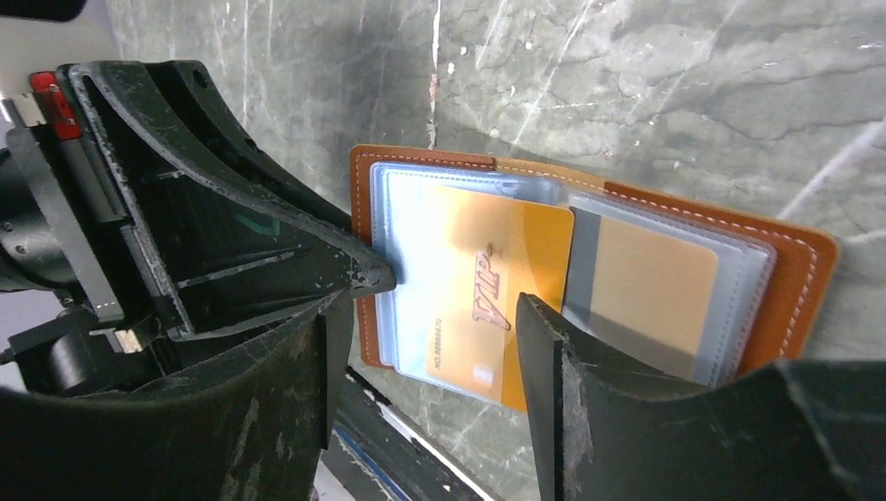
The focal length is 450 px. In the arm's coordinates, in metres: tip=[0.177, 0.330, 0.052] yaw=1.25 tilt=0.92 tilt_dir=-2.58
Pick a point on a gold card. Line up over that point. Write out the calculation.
Gold card: pixel (503, 239)
Going straight down, the gripper lands at: (486, 282)
Gap right in the image ≈ 0.006 m
Gap up in the image ≈ 0.018 m
Image right, in the arm's axes = (cos(yaw), sin(yaw)) = (cos(1.25), sin(1.25)) = (0.315, 0.949)
Image up, in the arm's axes = (-sin(yaw), cos(yaw)) = (-0.949, 0.315)
Move = gap right × image right + gap up × image up = 0.006 × (0.315, 0.949) + 0.018 × (-0.949, 0.315) = (-0.015, 0.011) m
Target = tip + move = (0.177, 0.330) + (-0.015, 0.011) = (0.162, 0.341) m
Distance to move = √((-0.015)² + 0.011²) = 0.019 m
Lined up before the move (within 0.02 m)? 0.019 < 0.02, so yes
